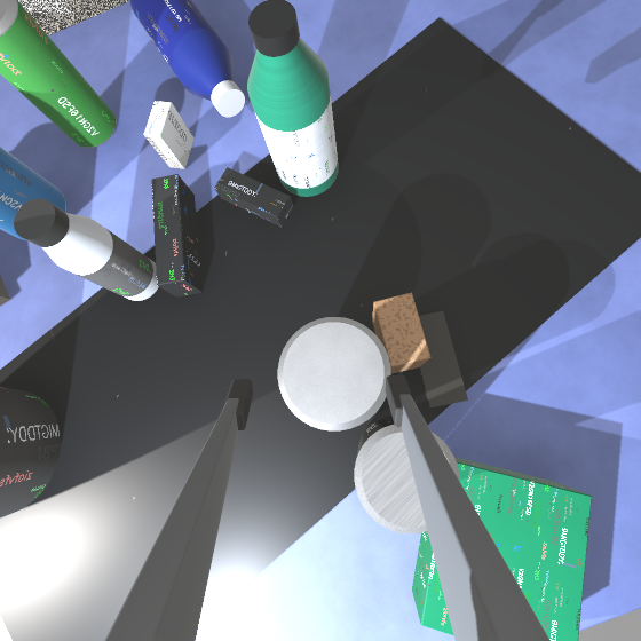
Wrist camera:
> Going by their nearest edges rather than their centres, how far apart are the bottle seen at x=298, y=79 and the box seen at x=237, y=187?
12 millimetres
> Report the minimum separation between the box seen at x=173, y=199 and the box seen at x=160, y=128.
33 millimetres
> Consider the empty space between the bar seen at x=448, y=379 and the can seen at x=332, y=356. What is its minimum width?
33 millimetres
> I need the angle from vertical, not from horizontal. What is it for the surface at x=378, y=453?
90 deg
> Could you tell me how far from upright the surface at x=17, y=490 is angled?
5 deg
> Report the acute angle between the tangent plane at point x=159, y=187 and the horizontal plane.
0 deg
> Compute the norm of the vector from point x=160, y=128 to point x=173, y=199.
68 millimetres
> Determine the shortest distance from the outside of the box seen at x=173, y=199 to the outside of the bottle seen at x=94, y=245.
15 millimetres
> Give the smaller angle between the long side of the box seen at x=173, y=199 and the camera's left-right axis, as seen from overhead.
82 deg
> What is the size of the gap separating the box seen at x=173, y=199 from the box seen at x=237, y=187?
28 millimetres
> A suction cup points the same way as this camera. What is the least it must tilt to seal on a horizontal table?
14 deg
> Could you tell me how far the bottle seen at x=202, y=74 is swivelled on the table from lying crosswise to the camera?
57 deg
